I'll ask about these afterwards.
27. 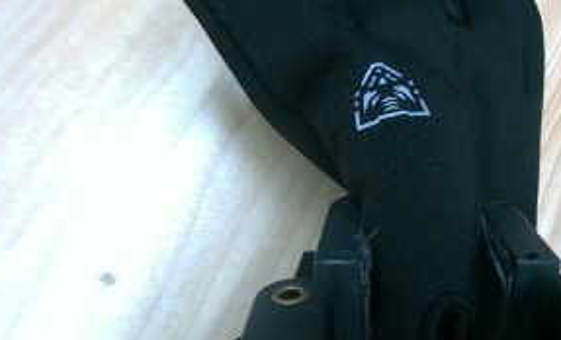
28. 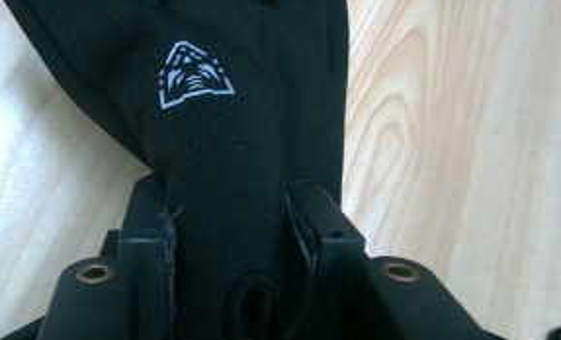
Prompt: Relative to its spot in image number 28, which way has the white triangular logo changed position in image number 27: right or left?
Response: right

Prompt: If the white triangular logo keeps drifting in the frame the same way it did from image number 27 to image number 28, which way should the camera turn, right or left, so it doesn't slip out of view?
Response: left

